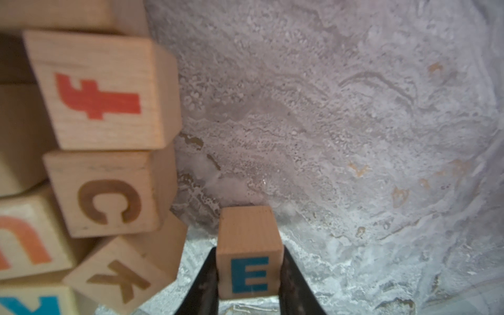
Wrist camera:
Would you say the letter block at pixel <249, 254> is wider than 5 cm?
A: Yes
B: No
B
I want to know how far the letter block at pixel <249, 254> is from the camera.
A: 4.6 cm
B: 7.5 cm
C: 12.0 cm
B
